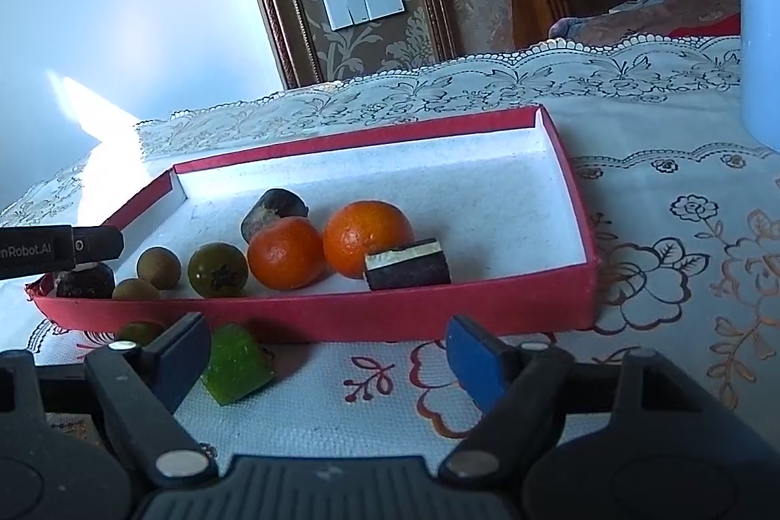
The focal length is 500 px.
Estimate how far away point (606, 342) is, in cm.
17.0
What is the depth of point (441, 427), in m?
0.16
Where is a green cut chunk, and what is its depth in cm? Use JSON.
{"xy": [240, 366], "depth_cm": 19.4}
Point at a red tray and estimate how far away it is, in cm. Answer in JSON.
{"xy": [488, 183], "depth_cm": 31.2}
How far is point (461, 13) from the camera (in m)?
1.13
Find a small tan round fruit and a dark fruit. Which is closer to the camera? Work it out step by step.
Small tan round fruit: at (159, 267), depth ≈ 29.0 cm
Dark fruit: at (218, 273), depth ≈ 26.0 cm
Comparison: 26.0 < 29.0
Closer: dark fruit
